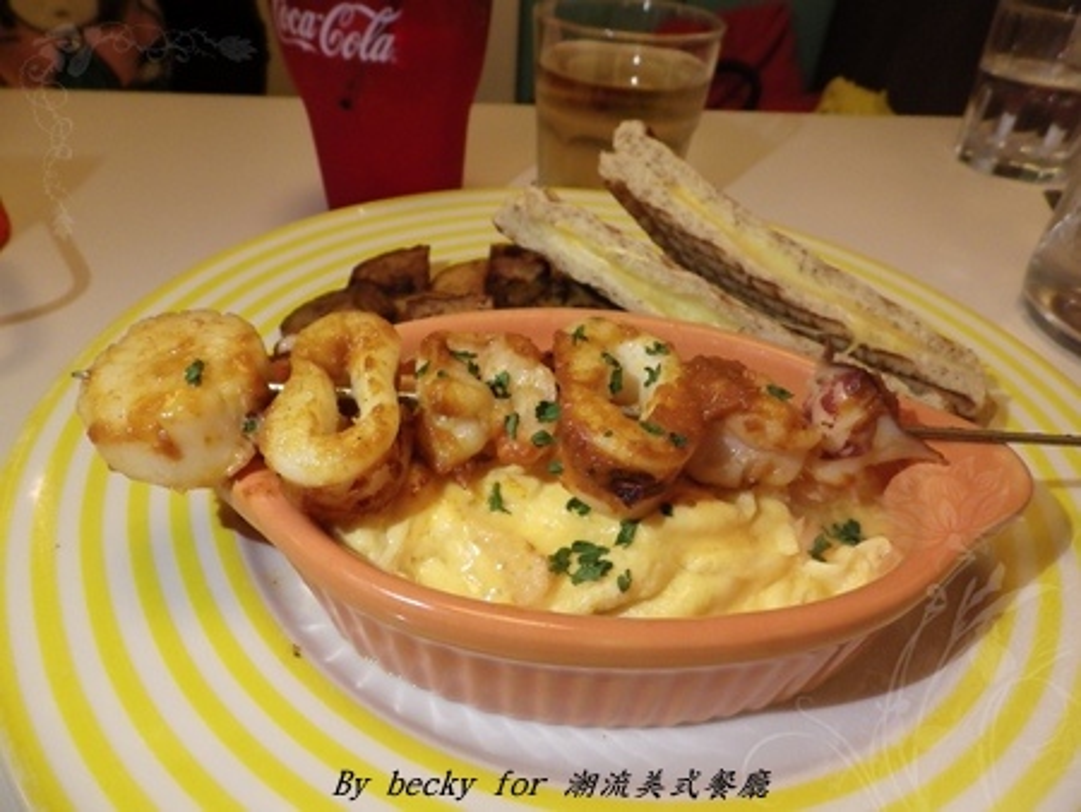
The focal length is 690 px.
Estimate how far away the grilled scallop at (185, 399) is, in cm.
15.3
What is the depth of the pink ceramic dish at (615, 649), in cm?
17.6
